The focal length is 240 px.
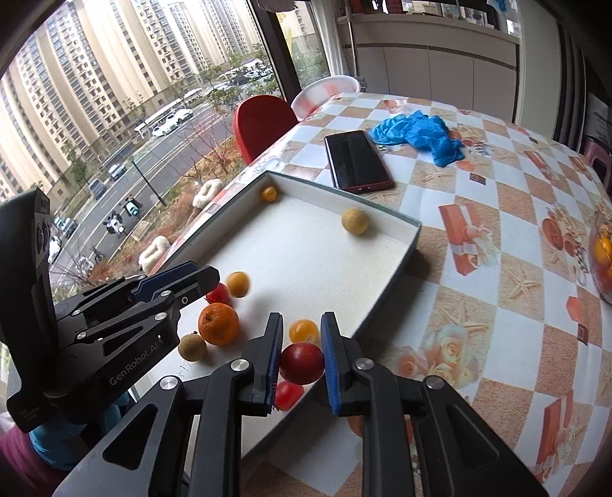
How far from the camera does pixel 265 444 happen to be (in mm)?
139

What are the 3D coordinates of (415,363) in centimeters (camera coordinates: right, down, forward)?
(8.8, 7.8, 15.2)

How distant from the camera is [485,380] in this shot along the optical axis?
123mm

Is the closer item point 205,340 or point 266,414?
point 266,414

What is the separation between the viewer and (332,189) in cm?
23.8

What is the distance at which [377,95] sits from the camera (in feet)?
1.528

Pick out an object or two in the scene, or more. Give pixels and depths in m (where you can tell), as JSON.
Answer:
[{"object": "tray", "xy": [411, 237]}, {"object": "small yellow fruit", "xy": [238, 284], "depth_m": 0.205}, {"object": "red fruit", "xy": [219, 293]}]

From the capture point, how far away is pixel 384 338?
171mm

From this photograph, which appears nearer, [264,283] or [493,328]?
[493,328]

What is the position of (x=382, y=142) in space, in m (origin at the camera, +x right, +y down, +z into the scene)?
(0.133, -0.192, 0.329)

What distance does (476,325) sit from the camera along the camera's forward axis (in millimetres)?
151

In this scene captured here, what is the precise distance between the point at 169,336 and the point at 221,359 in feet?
0.336

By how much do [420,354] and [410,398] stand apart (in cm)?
11.0

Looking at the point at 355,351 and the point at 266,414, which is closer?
the point at 266,414

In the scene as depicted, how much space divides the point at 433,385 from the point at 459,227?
20.5 cm

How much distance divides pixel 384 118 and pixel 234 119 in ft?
2.097

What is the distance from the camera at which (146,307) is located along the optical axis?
4.34 inches

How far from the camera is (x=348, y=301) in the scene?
196 millimetres
